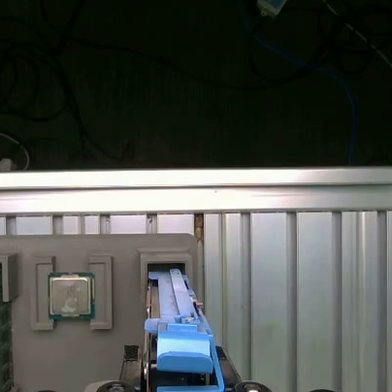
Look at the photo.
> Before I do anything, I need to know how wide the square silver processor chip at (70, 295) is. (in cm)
3.6cm
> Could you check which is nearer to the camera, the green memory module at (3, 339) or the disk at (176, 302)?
the disk
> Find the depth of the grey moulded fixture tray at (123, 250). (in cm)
31.7cm
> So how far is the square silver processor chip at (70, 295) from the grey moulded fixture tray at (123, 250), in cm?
5.5cm
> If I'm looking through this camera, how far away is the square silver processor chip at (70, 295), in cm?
30.4cm
